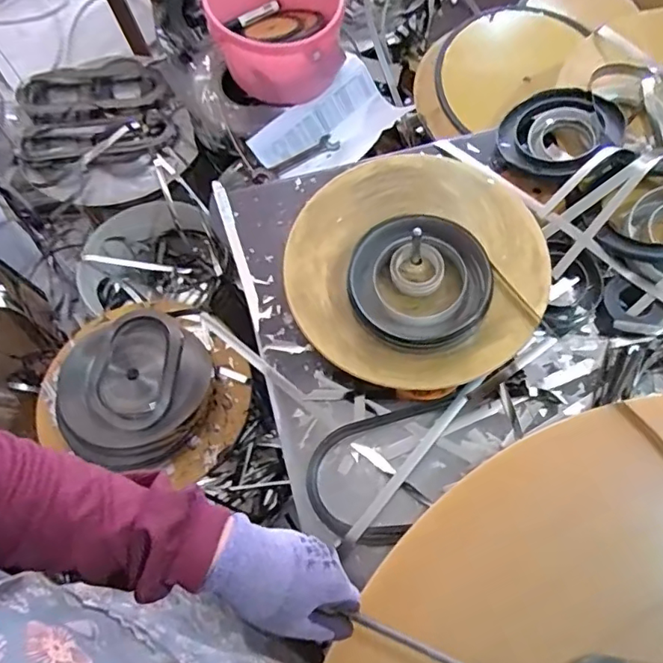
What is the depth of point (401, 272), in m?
0.565
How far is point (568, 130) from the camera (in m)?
0.666
